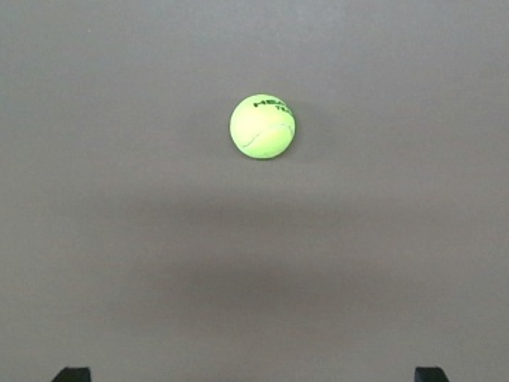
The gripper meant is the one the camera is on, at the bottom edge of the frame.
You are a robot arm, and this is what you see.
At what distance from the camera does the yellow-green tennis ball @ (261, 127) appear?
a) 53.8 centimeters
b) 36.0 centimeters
a) 53.8 centimeters
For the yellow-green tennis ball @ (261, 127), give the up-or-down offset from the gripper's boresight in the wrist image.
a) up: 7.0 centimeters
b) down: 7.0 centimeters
a) up: 7.0 centimeters
